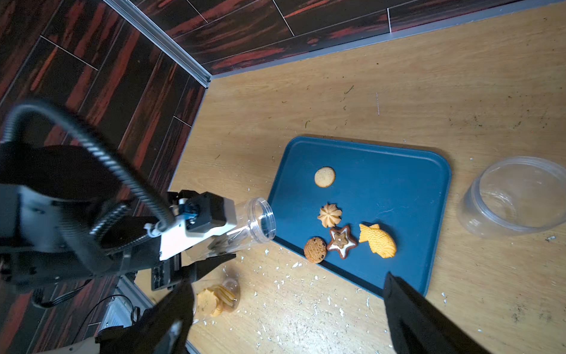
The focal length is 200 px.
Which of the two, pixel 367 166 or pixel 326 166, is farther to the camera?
pixel 326 166

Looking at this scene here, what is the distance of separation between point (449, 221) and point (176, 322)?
1.130 ft

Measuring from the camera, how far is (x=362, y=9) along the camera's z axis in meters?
0.408

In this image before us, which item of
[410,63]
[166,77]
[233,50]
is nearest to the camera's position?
[410,63]

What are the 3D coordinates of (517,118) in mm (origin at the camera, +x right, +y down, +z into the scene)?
(331, -77, 275)

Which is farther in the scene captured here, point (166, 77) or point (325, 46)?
point (166, 77)

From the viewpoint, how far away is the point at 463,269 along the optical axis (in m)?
0.261

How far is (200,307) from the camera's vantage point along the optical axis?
0.371 metres

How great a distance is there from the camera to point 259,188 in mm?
489

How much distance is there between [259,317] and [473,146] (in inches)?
17.91

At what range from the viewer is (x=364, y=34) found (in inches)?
18.04

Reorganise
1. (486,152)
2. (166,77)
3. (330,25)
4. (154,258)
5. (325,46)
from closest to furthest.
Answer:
(154,258)
(486,152)
(330,25)
(325,46)
(166,77)

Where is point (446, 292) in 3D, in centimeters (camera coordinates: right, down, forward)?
(21.8, 14.3, 26.3)

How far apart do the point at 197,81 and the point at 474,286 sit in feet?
3.099

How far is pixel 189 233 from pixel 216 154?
1.438ft

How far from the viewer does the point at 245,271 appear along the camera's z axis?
44.0 cm

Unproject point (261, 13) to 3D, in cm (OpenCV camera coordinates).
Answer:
(-5.1, -37.0, 48.4)

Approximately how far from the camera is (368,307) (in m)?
0.304

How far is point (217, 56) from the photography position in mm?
692

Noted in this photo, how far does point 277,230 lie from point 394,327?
0.349 metres

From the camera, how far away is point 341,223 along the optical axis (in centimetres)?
35.8

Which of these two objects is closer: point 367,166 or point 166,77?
point 367,166

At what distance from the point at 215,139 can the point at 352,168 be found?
0.447 metres
